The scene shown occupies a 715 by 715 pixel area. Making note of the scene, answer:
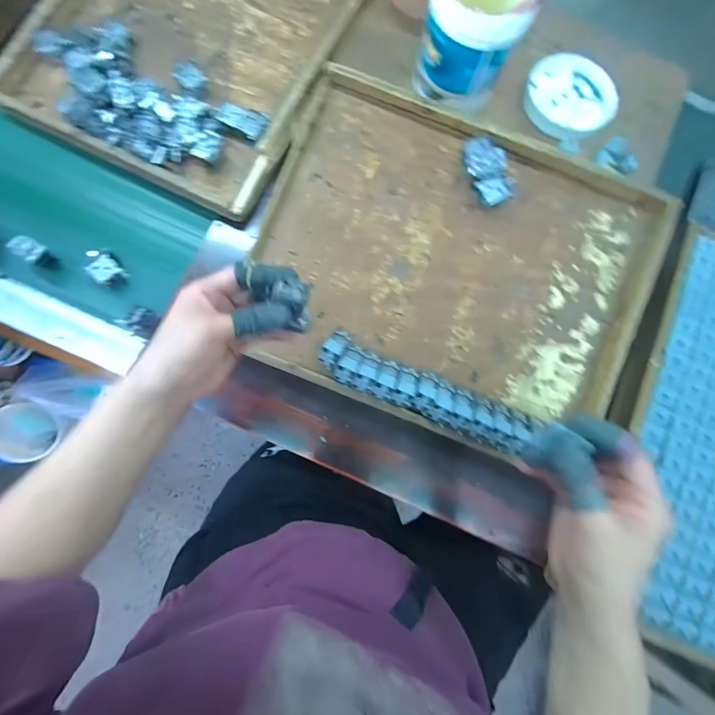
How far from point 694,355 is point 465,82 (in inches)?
17.61

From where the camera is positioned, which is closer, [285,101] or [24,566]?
[24,566]

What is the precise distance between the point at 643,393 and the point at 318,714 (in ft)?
1.521

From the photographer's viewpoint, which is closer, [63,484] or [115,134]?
[63,484]

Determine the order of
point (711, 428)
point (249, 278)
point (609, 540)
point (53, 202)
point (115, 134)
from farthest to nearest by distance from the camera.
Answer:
point (53, 202) → point (115, 134) → point (711, 428) → point (249, 278) → point (609, 540)

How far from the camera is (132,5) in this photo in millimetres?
550

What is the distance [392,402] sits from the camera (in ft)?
1.460

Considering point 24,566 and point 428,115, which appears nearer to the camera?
point 24,566

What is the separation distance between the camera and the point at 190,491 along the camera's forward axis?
112.5 cm

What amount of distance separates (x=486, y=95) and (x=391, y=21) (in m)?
0.224

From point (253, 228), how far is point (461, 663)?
57.5cm

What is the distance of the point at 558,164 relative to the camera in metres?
0.482

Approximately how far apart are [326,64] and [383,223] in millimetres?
224

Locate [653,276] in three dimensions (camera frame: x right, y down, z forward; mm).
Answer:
(376, -102, 466)

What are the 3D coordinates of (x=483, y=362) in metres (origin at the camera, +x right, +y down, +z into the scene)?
(0.167, 0.006, 0.486)

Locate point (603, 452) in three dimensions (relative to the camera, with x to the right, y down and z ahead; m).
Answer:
(0.180, 0.069, 0.268)

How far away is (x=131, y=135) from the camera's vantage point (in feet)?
1.617

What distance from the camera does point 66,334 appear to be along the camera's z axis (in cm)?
49.9

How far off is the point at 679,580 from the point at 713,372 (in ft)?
0.801

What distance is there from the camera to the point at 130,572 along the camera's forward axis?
3.370 feet

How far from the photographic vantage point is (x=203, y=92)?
20.70 inches

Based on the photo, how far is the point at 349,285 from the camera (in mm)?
494

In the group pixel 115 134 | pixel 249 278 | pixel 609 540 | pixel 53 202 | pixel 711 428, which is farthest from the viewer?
pixel 53 202
